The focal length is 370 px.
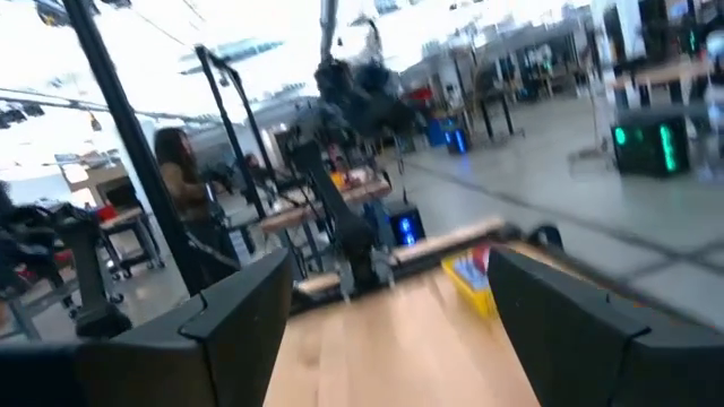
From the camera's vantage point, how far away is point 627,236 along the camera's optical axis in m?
2.351

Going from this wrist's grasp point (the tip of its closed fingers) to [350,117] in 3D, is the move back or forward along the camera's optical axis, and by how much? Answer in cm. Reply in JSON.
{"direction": "forward", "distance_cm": 40.8}

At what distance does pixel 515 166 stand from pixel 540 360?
520.8 cm

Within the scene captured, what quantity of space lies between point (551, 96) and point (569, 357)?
6.405 metres

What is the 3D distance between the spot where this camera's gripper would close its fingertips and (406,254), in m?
0.886

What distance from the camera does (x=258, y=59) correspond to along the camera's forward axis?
190.34 inches

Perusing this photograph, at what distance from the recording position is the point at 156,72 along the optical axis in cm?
446.4

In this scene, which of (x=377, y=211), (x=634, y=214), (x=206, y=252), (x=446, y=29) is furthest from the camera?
(x=446, y=29)

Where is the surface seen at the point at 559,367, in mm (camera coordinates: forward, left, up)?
(75, -41, -35)

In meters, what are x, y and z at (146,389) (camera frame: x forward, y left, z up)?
(0.046, 0.027, -0.024)

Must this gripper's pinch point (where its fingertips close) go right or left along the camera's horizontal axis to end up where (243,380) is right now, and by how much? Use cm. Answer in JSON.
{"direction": "left", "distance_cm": 3.4}

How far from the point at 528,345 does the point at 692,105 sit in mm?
3919

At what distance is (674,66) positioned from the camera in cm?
288.0

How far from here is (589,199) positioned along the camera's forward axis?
312.7 centimetres

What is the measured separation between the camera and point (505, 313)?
96 mm

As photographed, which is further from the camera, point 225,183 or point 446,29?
point 446,29

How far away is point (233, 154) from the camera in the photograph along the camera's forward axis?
8.174 feet

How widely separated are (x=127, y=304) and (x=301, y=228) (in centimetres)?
346.0

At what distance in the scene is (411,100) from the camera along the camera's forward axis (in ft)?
1.785

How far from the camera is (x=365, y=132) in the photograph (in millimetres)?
520

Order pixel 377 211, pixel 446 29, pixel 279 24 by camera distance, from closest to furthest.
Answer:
pixel 377 211, pixel 279 24, pixel 446 29

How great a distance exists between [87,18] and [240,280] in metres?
0.897

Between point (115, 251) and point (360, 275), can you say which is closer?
point (360, 275)

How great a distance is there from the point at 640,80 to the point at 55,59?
20.418 ft

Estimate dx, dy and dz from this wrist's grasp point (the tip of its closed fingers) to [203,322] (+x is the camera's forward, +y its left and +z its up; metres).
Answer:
(-0.046, 0.038, -0.003)

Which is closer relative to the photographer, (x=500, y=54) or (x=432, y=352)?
(x=432, y=352)

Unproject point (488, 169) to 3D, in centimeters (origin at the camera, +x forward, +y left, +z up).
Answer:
(510.5, -177.9, 44.9)
